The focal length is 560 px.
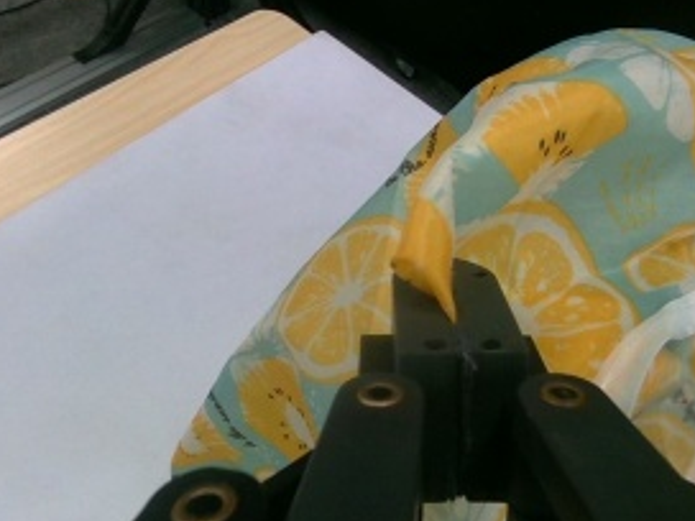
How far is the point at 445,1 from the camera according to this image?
964 mm

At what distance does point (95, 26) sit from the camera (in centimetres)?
133.4

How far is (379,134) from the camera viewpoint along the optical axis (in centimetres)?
47.7

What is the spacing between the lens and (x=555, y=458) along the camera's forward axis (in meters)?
0.059

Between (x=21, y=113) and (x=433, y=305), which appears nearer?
(x=433, y=305)

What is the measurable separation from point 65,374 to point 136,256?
8.4 cm

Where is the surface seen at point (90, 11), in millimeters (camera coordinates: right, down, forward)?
(-602, -587, 1356)

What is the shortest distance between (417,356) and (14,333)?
0.319 metres

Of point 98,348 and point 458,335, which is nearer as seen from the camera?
point 458,335

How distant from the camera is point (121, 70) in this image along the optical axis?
1.255 m

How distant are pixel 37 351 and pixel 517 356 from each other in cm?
32.0

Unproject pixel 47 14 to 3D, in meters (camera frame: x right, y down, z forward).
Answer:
(-0.684, -0.564, 1.323)

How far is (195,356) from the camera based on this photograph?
1.127ft

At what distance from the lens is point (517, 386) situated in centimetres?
7.8

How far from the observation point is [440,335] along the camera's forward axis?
85 mm

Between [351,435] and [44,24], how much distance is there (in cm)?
152.1

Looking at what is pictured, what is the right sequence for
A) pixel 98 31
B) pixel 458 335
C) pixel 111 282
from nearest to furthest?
pixel 458 335
pixel 111 282
pixel 98 31
